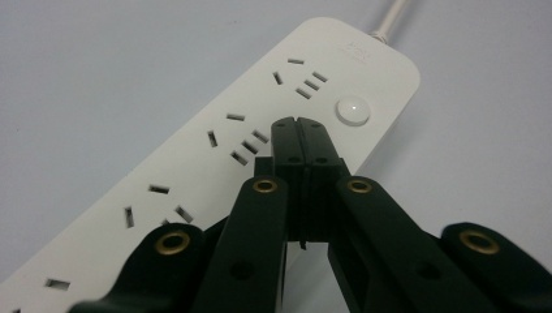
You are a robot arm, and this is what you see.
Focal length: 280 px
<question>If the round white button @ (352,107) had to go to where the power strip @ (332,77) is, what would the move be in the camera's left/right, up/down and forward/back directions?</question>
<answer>0.7 cm to the left, then 1.6 cm up, then 1.0 cm forward</answer>
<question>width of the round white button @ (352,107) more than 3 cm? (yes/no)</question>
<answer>No</answer>
